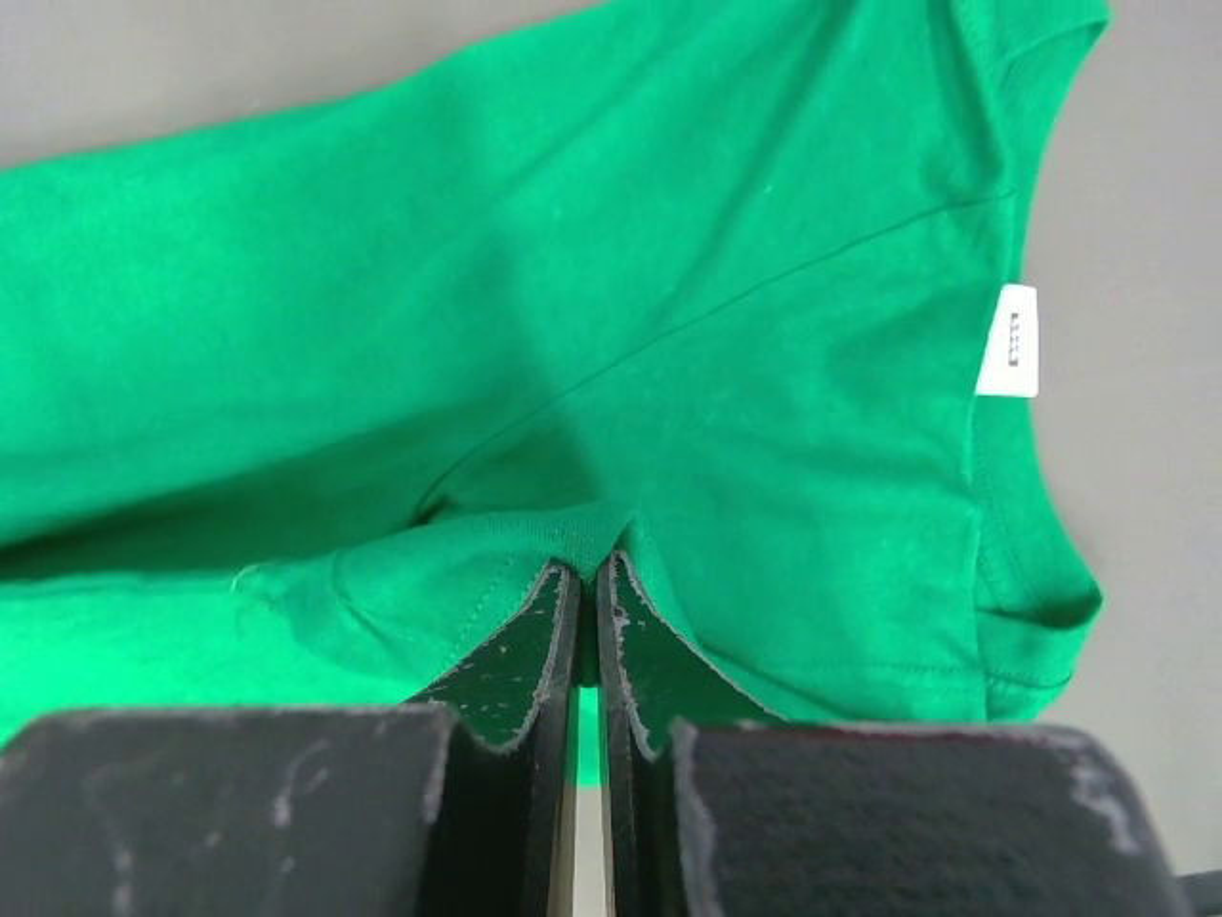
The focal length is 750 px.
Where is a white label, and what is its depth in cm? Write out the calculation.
Position in the image: (1012, 352)
Opposite edges: (1007, 285), (1007, 394)
Span in the image = 394 − 285 = 109 px
Actual span ≈ 3.1 cm
Depth = focal length × actual span / span in the image = 750 × 3.1 / 109 = 21.3 cm
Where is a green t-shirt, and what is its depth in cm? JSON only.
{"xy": [642, 277], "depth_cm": 21.0}
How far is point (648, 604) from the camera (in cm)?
11.1
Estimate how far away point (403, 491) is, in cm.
22.3
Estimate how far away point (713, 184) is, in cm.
20.5
